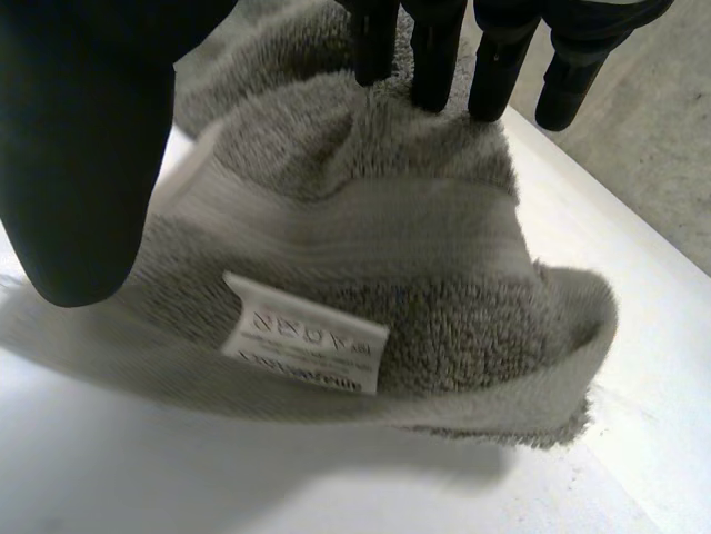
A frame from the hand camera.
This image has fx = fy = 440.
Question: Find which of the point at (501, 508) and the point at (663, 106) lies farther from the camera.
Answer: The point at (663, 106)

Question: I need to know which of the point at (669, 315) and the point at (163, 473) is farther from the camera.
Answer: The point at (669, 315)

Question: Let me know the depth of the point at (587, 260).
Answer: 0.355 metres

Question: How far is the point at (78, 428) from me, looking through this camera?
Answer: 0.107 metres

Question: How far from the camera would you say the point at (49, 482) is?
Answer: 0.097 metres

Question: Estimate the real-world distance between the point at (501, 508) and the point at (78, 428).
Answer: 0.130 metres

